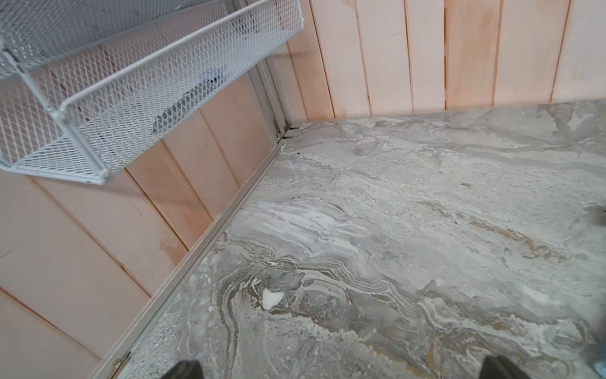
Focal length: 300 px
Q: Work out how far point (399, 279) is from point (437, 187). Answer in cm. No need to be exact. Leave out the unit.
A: 11
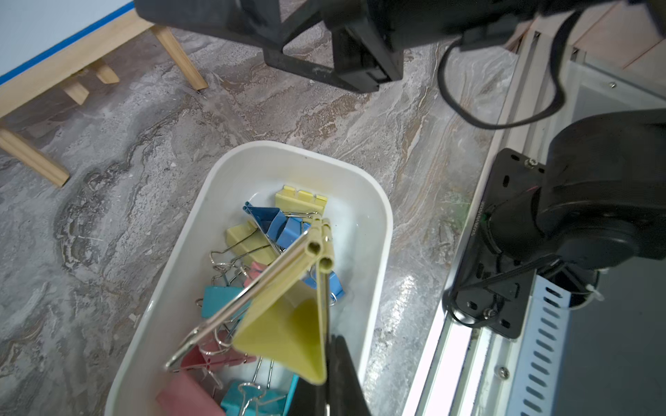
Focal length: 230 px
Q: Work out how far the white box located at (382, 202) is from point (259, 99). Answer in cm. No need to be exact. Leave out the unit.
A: 21
